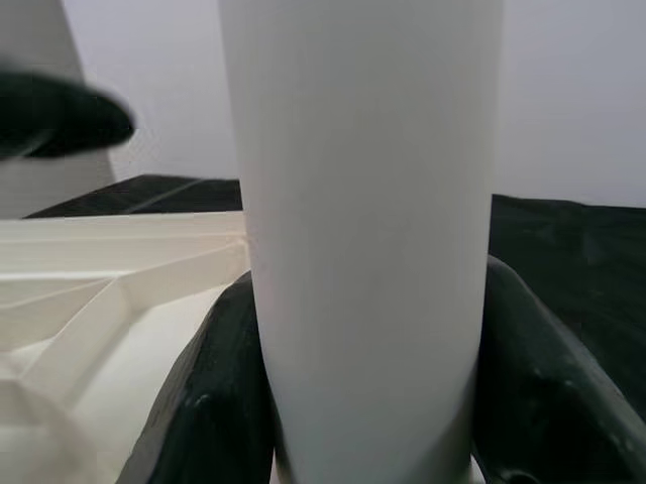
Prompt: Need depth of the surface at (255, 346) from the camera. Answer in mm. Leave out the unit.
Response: 65

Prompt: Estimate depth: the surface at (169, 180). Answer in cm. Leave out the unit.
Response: 79.6

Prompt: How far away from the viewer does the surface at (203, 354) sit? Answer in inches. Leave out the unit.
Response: 2.4

